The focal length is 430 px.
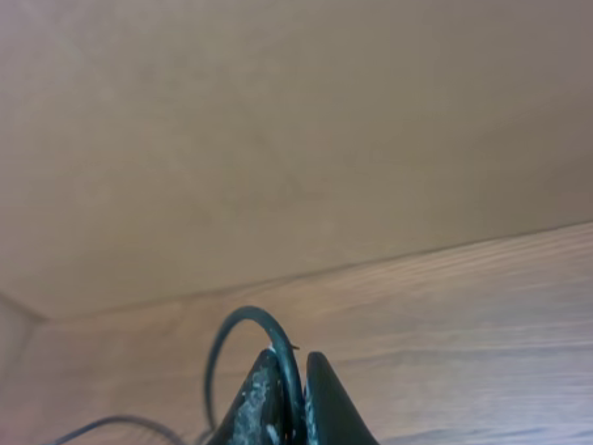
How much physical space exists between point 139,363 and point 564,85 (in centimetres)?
81.1

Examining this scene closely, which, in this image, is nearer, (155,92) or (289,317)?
(155,92)

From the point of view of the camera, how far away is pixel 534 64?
16.14 inches

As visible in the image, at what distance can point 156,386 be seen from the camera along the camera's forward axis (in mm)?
765

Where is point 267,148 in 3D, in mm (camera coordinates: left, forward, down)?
(36, 541, -94)

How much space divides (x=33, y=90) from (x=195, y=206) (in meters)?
0.254

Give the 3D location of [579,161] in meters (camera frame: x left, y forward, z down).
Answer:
(-0.334, 0.492, -0.072)

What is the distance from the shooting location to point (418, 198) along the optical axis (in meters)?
0.575

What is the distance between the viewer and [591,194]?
0.528 meters

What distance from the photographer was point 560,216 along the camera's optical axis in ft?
1.853

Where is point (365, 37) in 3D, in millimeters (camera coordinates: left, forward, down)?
(-68, 411, -181)

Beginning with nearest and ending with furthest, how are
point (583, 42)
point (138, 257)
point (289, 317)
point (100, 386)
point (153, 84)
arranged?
point (583, 42) → point (153, 84) → point (289, 317) → point (138, 257) → point (100, 386)

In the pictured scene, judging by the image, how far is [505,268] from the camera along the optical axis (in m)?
0.584

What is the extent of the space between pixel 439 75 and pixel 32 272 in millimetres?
879

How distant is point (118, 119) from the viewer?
21.07 inches

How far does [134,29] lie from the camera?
435 mm

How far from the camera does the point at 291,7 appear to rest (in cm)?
39.8

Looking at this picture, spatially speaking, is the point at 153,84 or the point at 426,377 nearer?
the point at 153,84

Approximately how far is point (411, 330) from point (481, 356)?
9.8 centimetres

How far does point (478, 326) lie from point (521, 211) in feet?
0.543

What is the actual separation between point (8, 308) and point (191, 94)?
35.11 inches

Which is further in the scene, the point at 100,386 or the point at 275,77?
the point at 100,386

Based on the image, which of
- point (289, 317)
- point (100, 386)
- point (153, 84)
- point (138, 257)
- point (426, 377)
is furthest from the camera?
point (100, 386)
